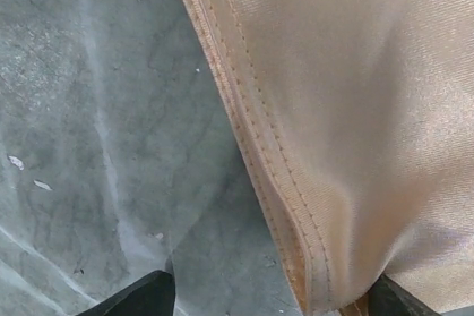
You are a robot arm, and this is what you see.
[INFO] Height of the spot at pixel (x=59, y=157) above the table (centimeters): 0.0
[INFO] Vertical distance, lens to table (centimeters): 12.5
